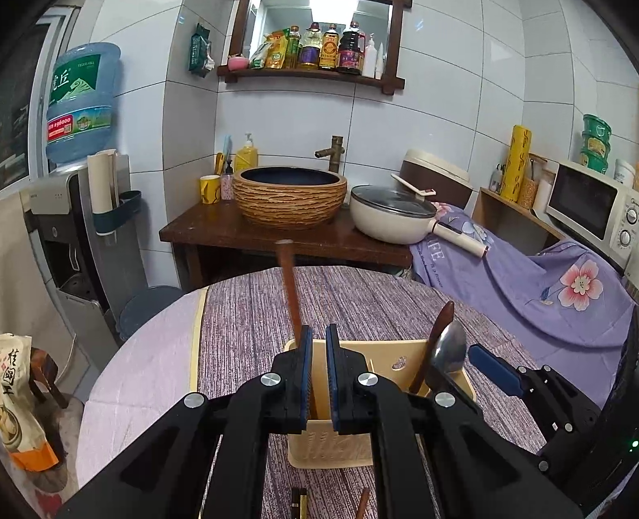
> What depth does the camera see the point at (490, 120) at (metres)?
~0.860 metres
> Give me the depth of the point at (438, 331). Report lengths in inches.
~7.0 inches
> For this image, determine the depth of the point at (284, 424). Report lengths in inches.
~2.6 inches
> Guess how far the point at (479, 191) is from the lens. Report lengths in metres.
~1.041 metres
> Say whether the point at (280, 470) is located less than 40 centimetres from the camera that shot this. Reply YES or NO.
YES
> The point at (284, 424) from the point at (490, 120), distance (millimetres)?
~1369 millimetres
